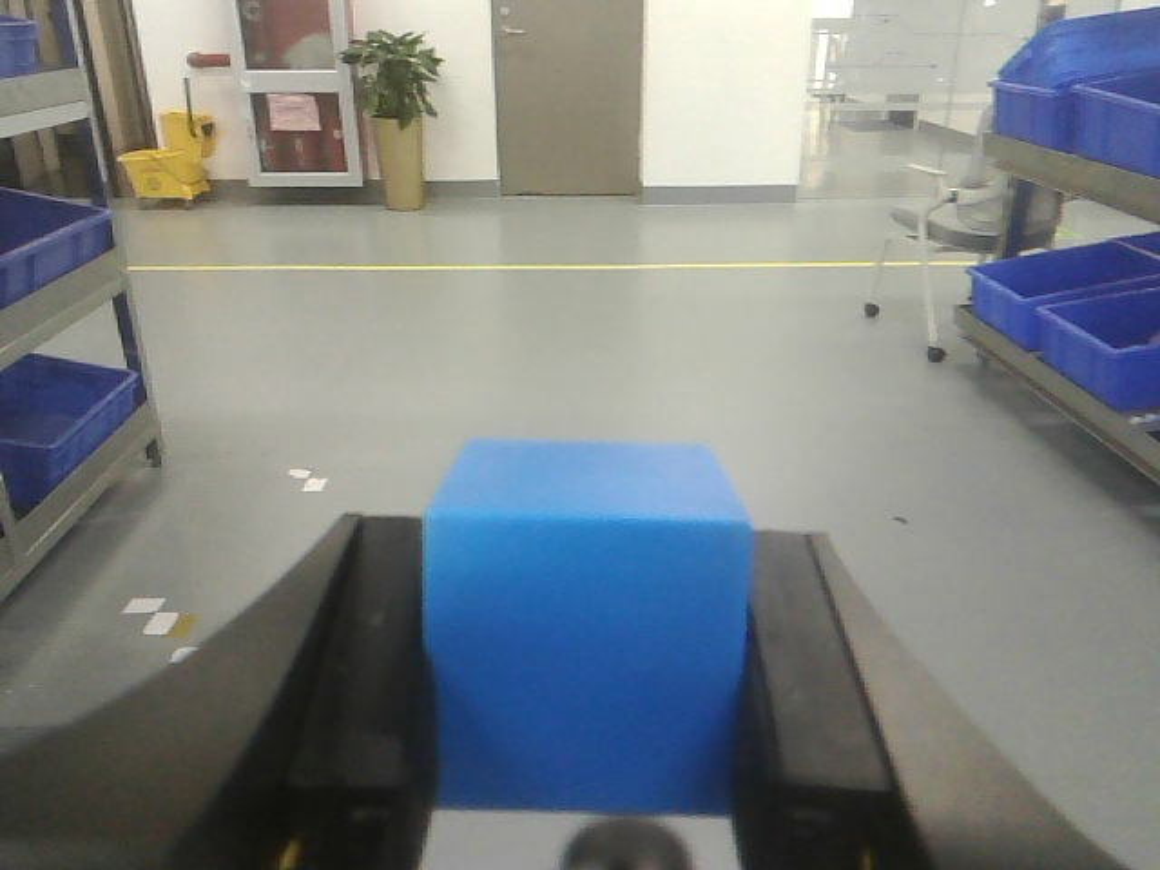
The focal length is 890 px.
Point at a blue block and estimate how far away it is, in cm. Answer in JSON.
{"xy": [589, 566], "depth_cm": 10.2}
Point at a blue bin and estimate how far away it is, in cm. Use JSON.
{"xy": [1090, 330], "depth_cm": 234.1}
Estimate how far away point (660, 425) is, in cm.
247.8
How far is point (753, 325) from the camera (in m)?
3.212
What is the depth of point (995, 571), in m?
1.842
